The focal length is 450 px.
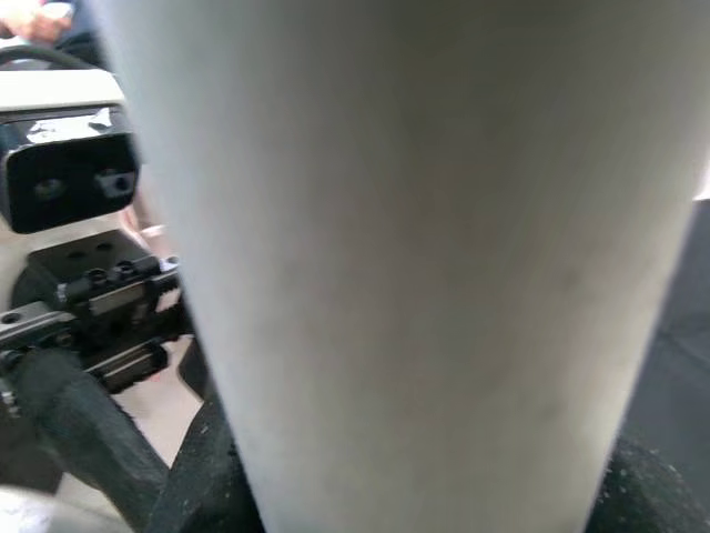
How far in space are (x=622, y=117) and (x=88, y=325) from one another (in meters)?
0.142

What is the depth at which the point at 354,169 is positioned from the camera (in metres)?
0.041

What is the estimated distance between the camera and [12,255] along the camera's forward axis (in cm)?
14.1

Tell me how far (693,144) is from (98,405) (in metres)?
0.133

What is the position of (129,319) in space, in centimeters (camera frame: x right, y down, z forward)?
(-7.2, 1.9, 14.3)

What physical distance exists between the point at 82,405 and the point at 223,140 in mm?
103

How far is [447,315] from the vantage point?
4.6cm

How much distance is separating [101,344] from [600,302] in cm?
13.8

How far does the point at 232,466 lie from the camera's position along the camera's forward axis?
2.40 inches

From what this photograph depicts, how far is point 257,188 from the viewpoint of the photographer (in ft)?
0.140

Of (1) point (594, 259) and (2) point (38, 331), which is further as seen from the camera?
(2) point (38, 331)

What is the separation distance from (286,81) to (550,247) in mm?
29

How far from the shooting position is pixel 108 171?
140 millimetres

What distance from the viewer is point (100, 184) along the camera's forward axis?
0.463ft

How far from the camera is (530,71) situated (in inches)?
1.46

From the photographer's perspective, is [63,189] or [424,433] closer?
[424,433]

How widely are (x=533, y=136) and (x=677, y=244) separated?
0.080 ft

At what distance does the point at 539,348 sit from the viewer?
0.157 ft

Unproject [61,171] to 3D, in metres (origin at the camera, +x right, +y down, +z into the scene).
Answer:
(-0.086, -0.026, 0.130)

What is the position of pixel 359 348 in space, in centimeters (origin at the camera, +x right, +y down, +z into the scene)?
(0.1, 1.0, 4.9)
